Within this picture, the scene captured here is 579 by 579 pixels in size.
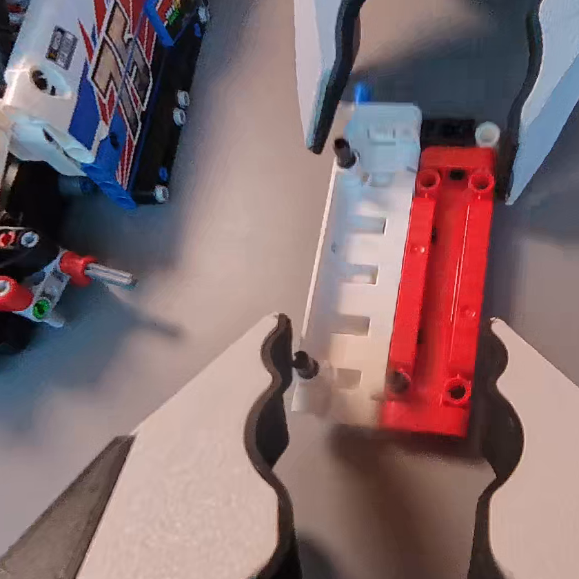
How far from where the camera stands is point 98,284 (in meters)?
0.201

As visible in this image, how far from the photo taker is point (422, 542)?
0.135m

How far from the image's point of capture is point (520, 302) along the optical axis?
15.8 centimetres

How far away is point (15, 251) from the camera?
0.178 metres

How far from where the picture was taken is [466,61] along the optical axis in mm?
204

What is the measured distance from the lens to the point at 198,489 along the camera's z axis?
8.3 cm

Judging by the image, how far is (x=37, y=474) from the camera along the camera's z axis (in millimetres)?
175

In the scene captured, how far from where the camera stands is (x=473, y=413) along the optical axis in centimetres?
14.7
